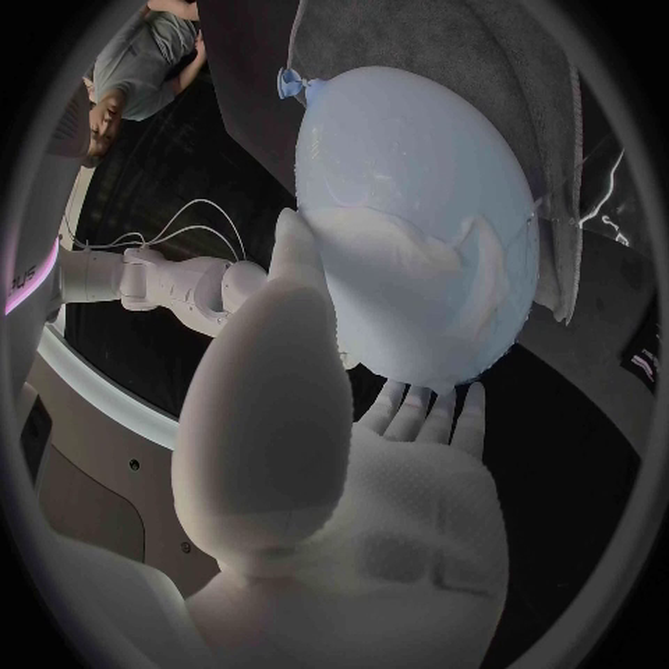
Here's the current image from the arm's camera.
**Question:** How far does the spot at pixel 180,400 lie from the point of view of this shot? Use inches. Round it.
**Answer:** That's 47 in.

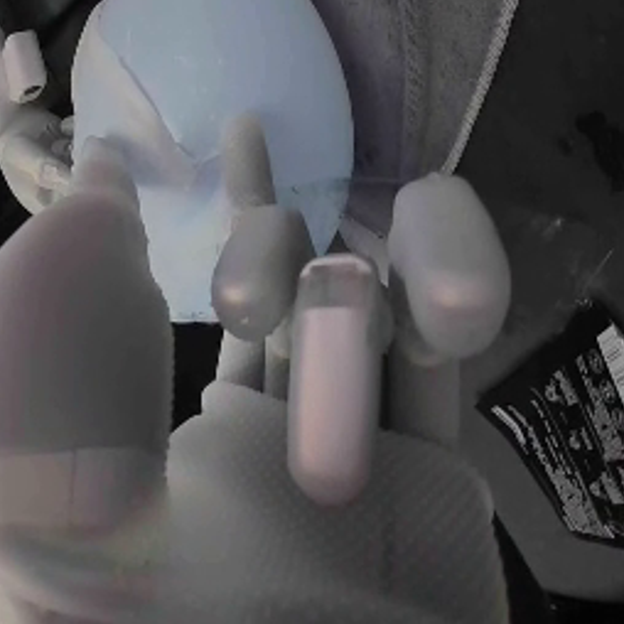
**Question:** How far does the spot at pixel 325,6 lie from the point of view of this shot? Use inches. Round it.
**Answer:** That's 6 in.

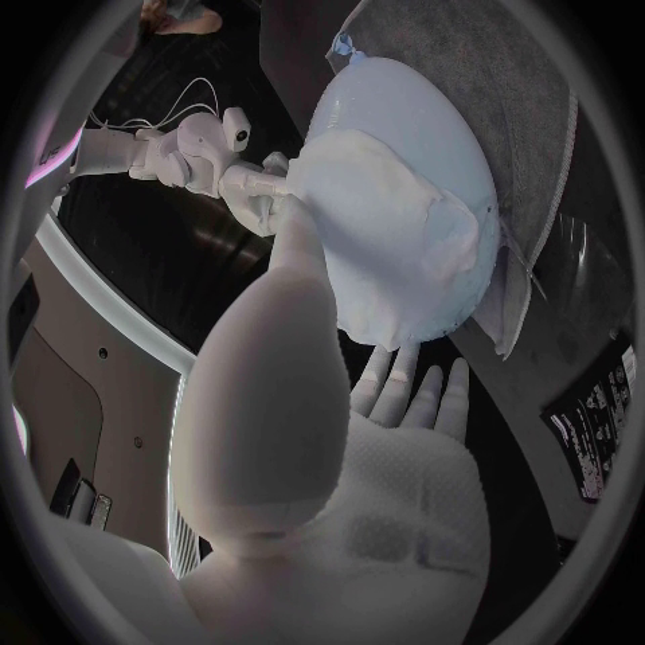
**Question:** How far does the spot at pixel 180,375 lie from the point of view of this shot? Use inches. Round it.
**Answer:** That's 50 in.

